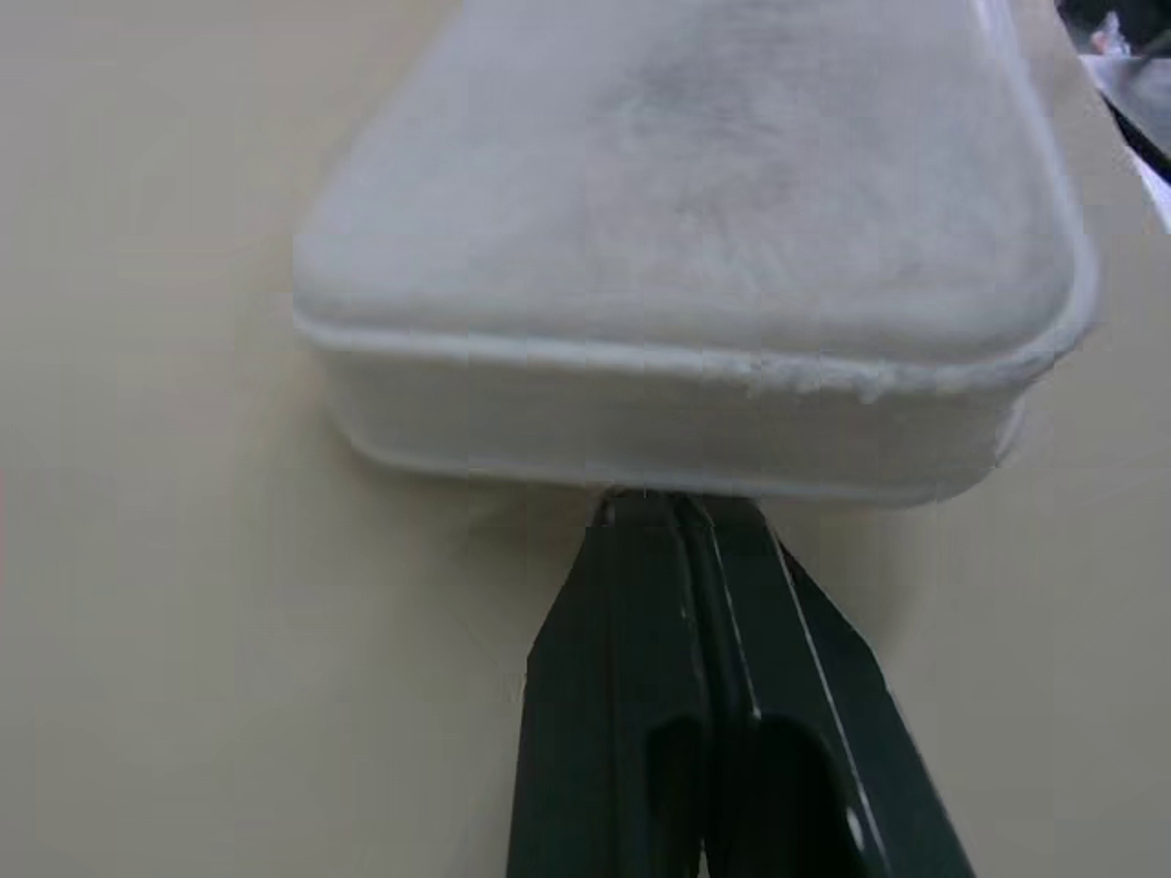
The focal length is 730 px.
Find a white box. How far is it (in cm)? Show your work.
Location: (698, 246)
Endpoints: (297, 251), (1091, 251)
Apparent span = 1091 - 297 = 794 px
Physical span: about 8.4 cm
Depth = focal length * physical span / apparent span = 730 * 8.4 / 794 = 7.7 cm
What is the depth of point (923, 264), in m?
0.068
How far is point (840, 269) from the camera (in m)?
0.068
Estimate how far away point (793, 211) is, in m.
0.076
